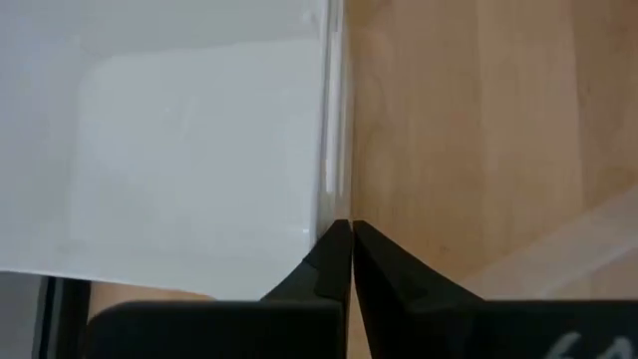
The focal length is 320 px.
which of the spot at 487,289 and the spot at 65,156 does the camera see from farther away
The spot at 65,156.
What distance separates the spot at 65,335 from the camera, in inches?
About 8.3 inches.
Which one is more in the foreground, the spot at 63,191 or the spot at 486,278?
The spot at 486,278.
what depth is the spot at 512,190 at
In inches, please.
About 6.6 inches.
